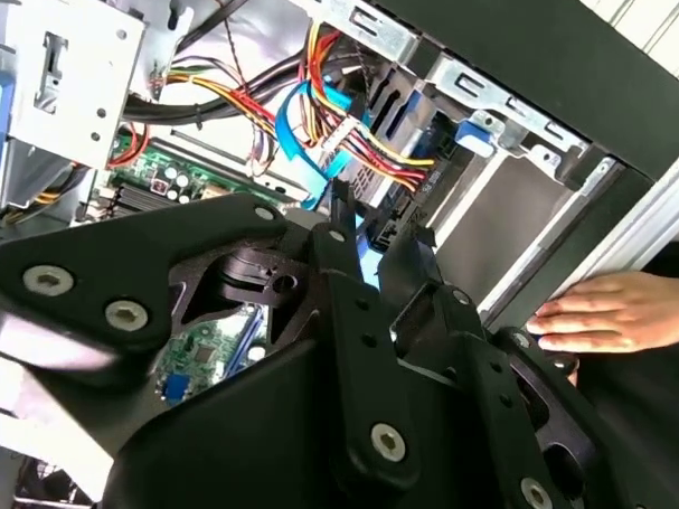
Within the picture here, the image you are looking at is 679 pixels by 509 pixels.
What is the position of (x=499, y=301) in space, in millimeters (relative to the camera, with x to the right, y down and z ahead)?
(86, 25, 237)

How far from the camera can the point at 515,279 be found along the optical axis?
23.1cm

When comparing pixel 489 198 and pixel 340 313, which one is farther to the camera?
pixel 489 198

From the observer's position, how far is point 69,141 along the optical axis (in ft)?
0.564

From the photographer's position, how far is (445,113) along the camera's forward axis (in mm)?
199

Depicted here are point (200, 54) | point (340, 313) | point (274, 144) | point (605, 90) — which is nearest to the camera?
point (340, 313)

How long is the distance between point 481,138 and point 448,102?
2.6 cm

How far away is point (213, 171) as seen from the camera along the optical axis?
1.133 feet

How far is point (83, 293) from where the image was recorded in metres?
0.066

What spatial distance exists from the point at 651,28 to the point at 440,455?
0.403 metres

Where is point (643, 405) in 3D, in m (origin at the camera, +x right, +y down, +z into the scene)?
(0.413, 0.205, 0.588)

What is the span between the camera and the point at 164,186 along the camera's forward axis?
1.097 feet

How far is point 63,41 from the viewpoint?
0.156m

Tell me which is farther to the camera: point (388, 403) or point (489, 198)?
point (489, 198)

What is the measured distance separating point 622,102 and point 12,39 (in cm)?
23.0

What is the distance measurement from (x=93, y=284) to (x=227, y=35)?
0.919ft

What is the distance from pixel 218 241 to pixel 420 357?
0.184ft

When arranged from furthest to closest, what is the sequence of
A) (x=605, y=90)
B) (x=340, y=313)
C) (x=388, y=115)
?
(x=388, y=115)
(x=605, y=90)
(x=340, y=313)

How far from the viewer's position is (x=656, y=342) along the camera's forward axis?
435mm

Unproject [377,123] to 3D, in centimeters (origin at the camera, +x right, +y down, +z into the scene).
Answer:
(2.3, -7.8, 26.3)

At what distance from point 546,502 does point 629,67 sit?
0.566ft

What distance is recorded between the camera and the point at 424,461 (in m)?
0.072
